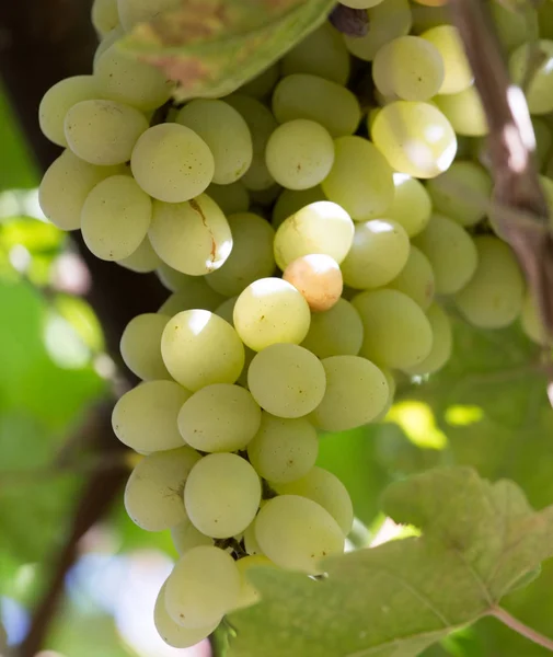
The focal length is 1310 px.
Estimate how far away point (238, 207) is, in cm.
32.8
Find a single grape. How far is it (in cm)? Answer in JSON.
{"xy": [297, 533], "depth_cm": 28.3}
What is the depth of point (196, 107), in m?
0.305
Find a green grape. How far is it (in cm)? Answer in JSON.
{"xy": [258, 138], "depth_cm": 32.6}
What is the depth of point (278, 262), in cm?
31.7
